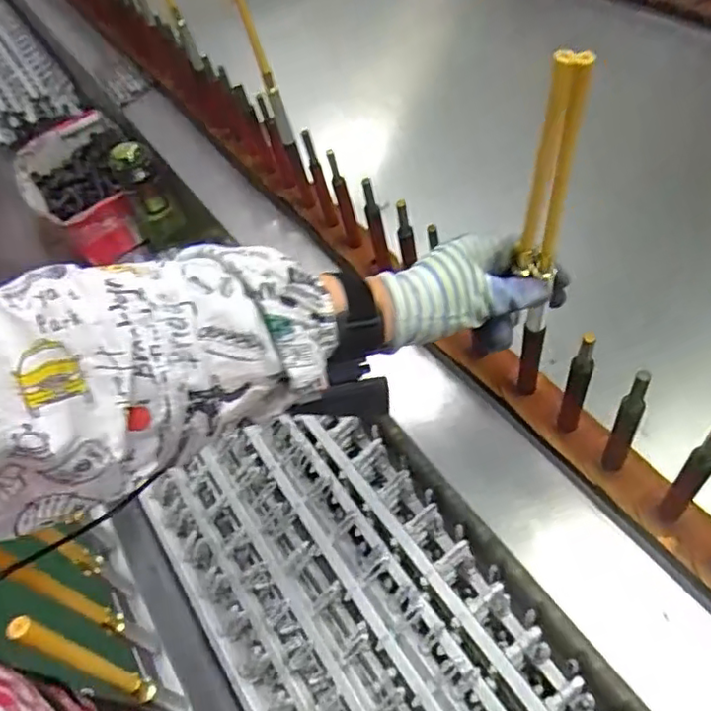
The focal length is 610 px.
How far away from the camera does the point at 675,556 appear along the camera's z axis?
0.44m

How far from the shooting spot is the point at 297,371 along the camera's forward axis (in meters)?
0.34

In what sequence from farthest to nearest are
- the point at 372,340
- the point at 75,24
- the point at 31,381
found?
the point at 75,24, the point at 372,340, the point at 31,381

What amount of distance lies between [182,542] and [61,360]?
17.99 inches

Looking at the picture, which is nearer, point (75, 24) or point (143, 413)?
point (143, 413)

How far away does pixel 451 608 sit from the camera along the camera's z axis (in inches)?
21.37

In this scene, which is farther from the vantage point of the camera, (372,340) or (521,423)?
(521,423)

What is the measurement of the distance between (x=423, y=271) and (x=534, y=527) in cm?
86.9

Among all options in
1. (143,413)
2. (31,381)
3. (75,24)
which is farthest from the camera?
(75,24)

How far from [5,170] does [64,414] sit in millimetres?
1326

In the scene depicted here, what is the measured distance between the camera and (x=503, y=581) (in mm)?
535

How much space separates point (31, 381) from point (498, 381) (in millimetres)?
403

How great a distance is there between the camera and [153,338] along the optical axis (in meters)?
0.31

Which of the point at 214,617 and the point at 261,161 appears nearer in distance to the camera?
the point at 214,617

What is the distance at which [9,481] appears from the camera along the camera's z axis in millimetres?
271

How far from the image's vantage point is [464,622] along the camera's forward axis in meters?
0.54

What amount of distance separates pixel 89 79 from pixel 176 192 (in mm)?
482

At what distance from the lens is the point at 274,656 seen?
578mm

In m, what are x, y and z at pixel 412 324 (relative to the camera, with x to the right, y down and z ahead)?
(0.037, -0.020, 0.395)

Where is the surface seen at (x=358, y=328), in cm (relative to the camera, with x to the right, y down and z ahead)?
(0.2, -1.7, 38.0)

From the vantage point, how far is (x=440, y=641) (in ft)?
1.81

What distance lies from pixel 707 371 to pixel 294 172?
775 mm

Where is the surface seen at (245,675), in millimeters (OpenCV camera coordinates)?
(-104, 302, 571)
